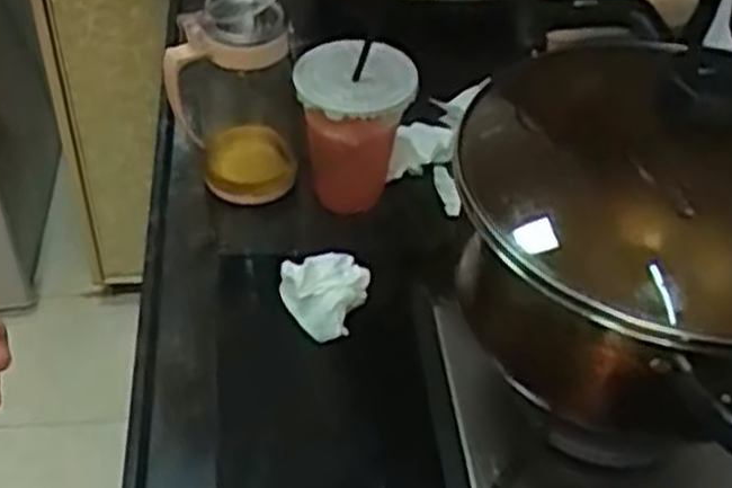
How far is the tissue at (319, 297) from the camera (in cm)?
65.3
